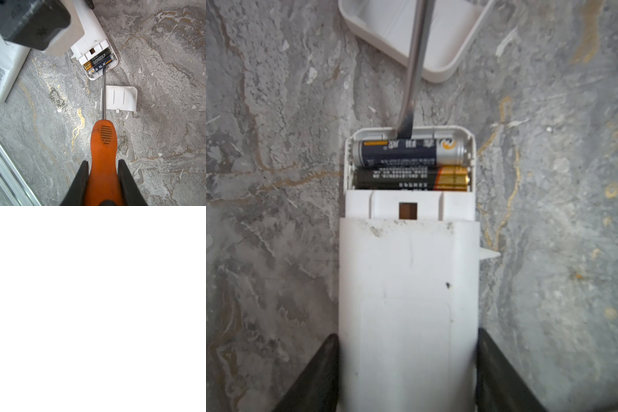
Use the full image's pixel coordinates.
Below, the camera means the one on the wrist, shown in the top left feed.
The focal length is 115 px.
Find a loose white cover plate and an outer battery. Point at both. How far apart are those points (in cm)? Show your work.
Loose white cover plate: pixel (119, 98), depth ≈ 18.2 cm
Outer battery: pixel (102, 66), depth ≈ 17.5 cm
Difference across the image ≈ 5.4 cm
Depth difference = 18.2 − 17.5 = 0.7 cm
Straight-line distance = √(difference across the image² + depth difference²) = √(5.4² + 0.7²) = 5.4 cm
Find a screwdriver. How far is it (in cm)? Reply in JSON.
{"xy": [103, 140], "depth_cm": 8.9}
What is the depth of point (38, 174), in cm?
22.9
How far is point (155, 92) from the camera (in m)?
0.178
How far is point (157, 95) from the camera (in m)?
0.178
